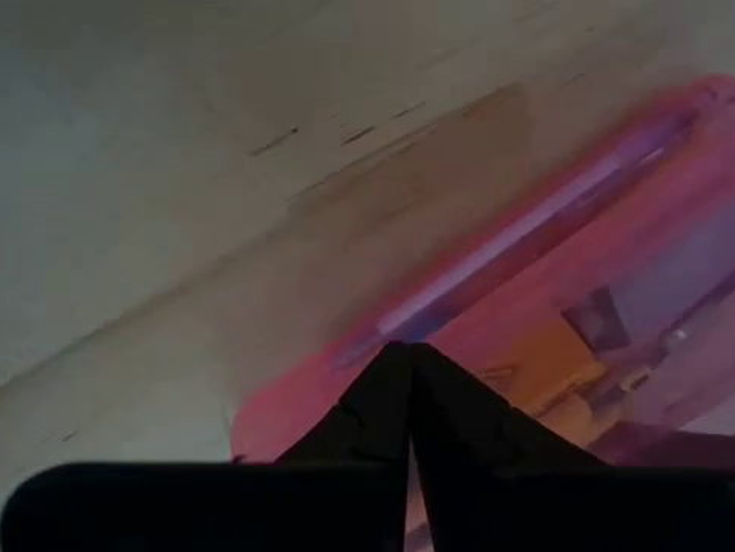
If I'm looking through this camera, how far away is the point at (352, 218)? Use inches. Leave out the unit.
5.7
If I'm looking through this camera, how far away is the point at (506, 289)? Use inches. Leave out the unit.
6.7
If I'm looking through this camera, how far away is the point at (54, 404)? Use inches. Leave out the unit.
6.3
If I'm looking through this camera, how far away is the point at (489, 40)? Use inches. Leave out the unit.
4.8
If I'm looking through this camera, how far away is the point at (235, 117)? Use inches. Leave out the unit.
4.6
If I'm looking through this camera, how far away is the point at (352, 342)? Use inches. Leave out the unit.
6.9
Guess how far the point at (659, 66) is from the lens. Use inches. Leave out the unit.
5.5
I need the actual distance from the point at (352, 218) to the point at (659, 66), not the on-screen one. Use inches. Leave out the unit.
3.8
